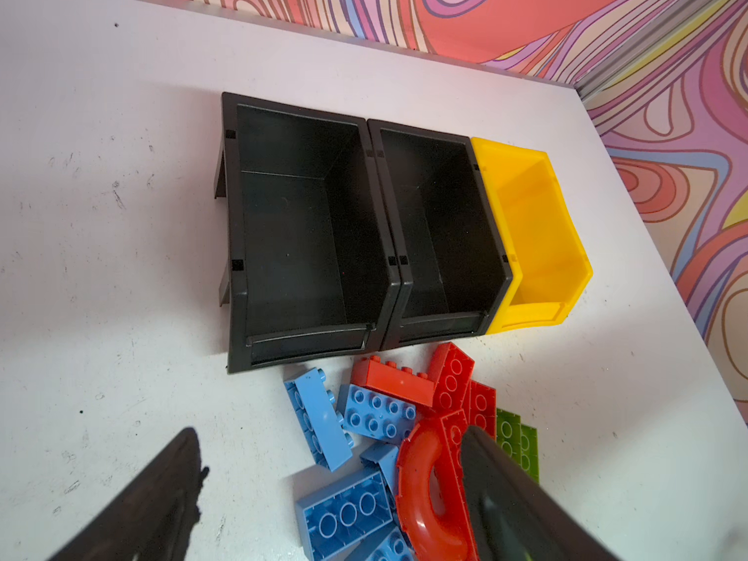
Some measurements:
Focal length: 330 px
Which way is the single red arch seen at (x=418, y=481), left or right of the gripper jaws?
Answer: right
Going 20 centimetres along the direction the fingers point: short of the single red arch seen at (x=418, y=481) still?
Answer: no
